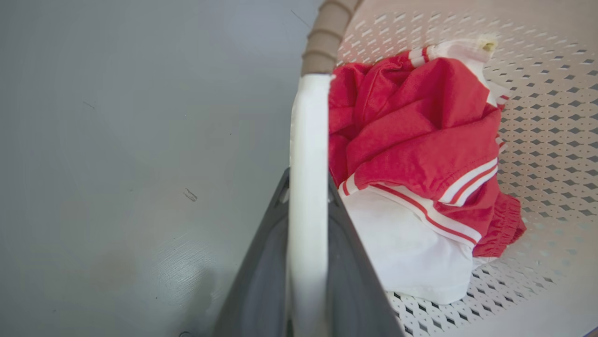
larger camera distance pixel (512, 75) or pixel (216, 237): pixel (216, 237)
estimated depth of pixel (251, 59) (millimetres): 370
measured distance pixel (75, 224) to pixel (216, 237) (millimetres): 193
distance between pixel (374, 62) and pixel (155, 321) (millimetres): 448
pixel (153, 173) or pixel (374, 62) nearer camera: pixel (374, 62)
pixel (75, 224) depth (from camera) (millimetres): 303
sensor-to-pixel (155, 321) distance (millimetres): 328
